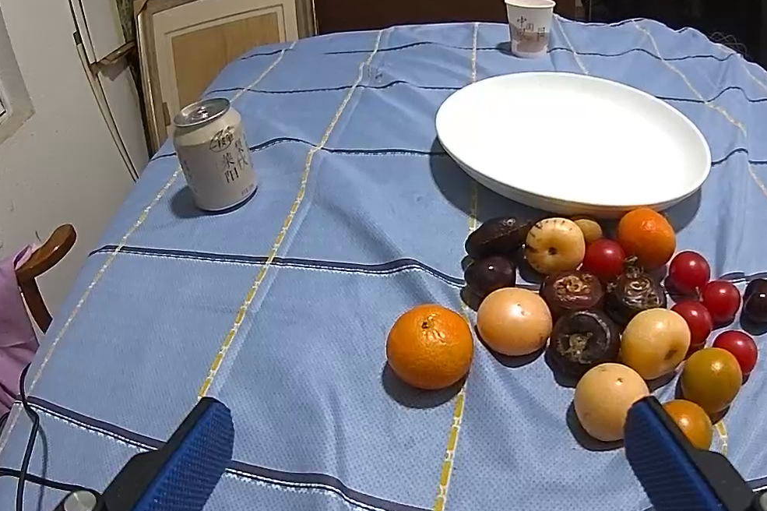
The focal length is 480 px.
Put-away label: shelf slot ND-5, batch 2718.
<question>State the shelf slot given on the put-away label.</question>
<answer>The shelf slot is ND-5.</answer>
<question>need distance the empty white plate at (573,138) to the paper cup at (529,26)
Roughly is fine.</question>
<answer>26 centimetres</answer>
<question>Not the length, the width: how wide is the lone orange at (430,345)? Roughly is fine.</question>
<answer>5 centimetres</answer>
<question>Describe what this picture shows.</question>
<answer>Two blue gripper fingers reach over a cloth-covered table holding a pile of assorted round produce, a white dish, a drink can and a paper cup.</answer>
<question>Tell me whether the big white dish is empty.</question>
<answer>Yes, it's empty.</answer>
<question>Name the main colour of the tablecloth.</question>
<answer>The tablecloth is mainly blue.</answer>
